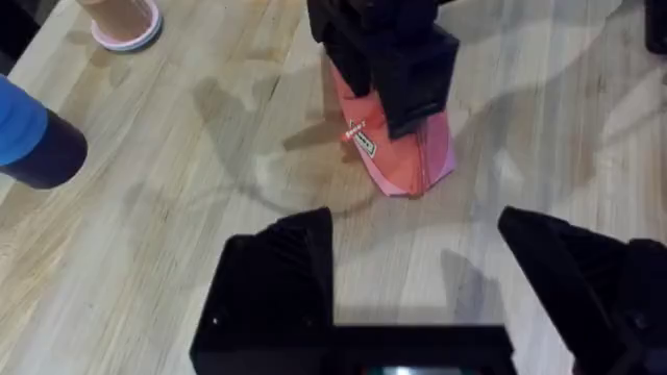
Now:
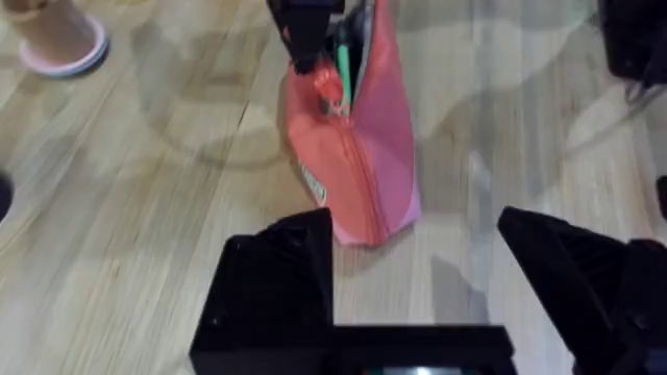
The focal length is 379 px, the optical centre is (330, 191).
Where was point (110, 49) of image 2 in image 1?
[164, 27]
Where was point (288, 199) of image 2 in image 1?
[309, 164]
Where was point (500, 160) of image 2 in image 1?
[514, 136]
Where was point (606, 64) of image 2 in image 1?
[643, 41]
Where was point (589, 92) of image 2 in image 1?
[619, 69]
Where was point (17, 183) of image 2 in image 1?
[89, 141]
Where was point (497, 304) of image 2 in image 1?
[493, 268]
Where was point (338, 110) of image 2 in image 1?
moved
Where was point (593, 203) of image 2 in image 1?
[605, 181]
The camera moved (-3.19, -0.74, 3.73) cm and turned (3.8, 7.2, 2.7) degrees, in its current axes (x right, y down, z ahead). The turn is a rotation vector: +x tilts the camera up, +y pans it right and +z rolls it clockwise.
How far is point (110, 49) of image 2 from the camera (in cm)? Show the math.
In image 1: (164, 27)
Lens distortion: small
Corrected for the turn = (164, 27) rotated by (-3.8, -7.2, -2.7) degrees = (102, 56)
Disparity in x = 102 - 110 = -8 px, too small to triangulate
Depth ≈ 40.8 cm
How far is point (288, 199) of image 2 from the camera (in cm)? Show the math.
In image 1: (309, 164)
Lens distortion: small
Corrected for the turn = (309, 164) rotated by (-3.8, -7.2, -2.7) degrees = (260, 191)
Disparity in x = 260 - 288 = -28 px
Pixels from centre = 260 - 330 = -70 px
Depth = (focal length · move right - pixels from centre · move ahead) / disparity = (379 · (-3.19) - (-70) · 3.73) / (-28) = (-1209.01 - (-261.1)) / (-28) = -947.91 / (-28) = 33.9 cm
